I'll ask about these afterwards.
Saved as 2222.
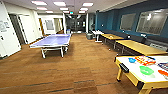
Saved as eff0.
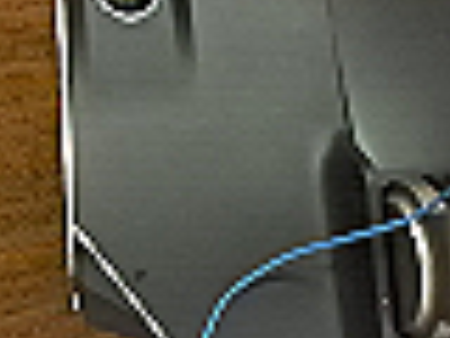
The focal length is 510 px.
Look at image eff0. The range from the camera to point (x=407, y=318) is three hundred forty millimetres.
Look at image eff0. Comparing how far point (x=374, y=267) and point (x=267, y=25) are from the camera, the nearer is point (x=374, y=267).
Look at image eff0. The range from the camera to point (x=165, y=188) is four hundred fourteen millimetres.
